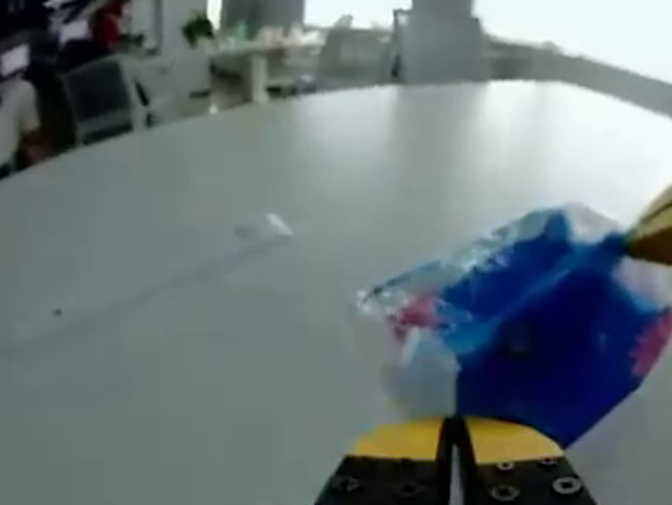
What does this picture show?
A yellow and black gripper is by a shiny, mostly blue plastic packet above a large pale table, with chairs and desks in the room behind.
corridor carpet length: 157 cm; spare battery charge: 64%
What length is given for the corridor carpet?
The corridor carpet's length is given as 157 cm.
How far does the white table seen at [172, 353] lie from the point of view of this shot? Roughly is fine.
Roughly 255mm from the viewpoint.
What's the distance to the point at [208, 4] from the camera position? Roughly is fine.
I'd say 4574mm.
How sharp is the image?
Rather blurry
How far apart are the point at [208, 4] and the point at [635, 0] in real space, point to point? Roughly is fine.
About 5125mm, straight-line.
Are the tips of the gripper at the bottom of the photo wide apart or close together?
Close together
Estimate the real-world distance between the point at [544, 0] and the white table seen at [172, 353]. Roughly is fine.
approx 2478mm
